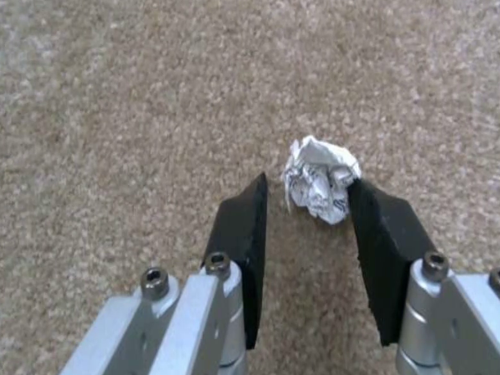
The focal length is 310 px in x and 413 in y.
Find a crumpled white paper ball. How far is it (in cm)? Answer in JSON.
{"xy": [320, 178], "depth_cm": 13.1}
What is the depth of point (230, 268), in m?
0.083
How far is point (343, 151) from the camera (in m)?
0.128
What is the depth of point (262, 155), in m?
0.146
